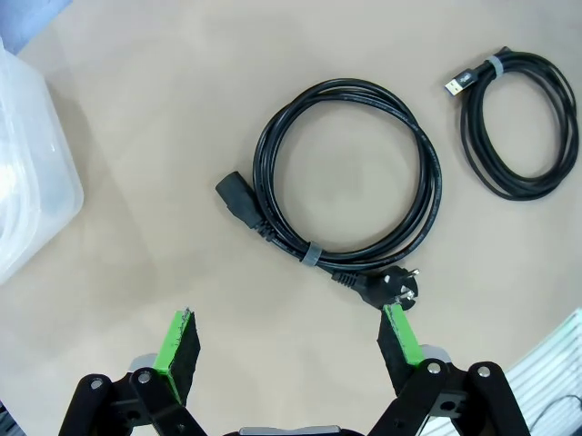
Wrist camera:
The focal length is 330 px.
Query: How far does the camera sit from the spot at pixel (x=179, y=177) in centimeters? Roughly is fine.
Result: 27
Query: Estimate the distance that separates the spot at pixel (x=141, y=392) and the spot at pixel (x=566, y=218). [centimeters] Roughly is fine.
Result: 40
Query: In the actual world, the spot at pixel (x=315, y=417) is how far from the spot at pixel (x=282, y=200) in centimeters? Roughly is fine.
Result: 22
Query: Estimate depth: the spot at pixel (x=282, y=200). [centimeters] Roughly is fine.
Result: 27
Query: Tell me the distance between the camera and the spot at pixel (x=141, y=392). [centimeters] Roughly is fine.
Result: 8
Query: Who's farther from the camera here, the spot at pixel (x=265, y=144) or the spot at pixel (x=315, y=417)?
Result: spot at pixel (x=315, y=417)
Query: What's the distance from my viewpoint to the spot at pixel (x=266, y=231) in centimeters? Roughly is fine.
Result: 25
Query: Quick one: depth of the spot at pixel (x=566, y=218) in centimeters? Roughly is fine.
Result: 27
